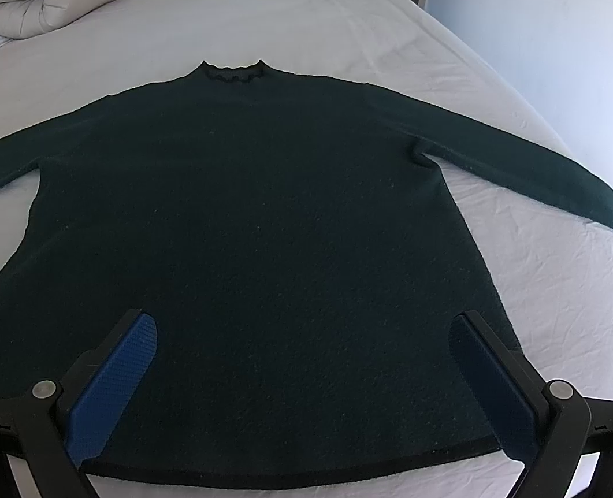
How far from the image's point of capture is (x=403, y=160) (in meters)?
0.482

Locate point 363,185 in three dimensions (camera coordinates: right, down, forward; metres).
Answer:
(0.071, -0.079, 0.445)

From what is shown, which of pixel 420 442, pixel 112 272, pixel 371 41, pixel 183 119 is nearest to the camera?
pixel 420 442

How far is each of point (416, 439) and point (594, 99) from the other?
4.441 feet

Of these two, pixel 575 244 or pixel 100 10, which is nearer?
pixel 575 244

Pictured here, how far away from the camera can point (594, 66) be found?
0.876m

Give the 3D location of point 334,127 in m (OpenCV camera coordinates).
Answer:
(0.043, -0.183, 0.524)

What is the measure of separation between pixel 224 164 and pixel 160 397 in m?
0.312

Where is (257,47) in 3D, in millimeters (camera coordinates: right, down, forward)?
(-119, -479, 762)

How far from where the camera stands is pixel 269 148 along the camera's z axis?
0.490m

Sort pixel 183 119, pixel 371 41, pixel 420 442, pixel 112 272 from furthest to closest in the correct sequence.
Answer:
pixel 371 41 > pixel 183 119 > pixel 112 272 > pixel 420 442

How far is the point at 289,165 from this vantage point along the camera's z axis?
0.468m

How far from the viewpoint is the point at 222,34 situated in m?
0.812

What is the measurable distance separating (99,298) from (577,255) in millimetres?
612

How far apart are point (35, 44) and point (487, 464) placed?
1517 mm

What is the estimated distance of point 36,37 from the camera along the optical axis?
34.30 inches

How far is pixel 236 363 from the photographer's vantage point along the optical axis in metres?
0.303

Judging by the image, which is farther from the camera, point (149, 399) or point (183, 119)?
point (183, 119)

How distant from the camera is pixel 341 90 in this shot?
59.5 centimetres

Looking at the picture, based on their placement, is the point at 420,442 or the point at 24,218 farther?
the point at 24,218

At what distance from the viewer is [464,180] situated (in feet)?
1.572

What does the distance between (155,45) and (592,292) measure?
1056 millimetres
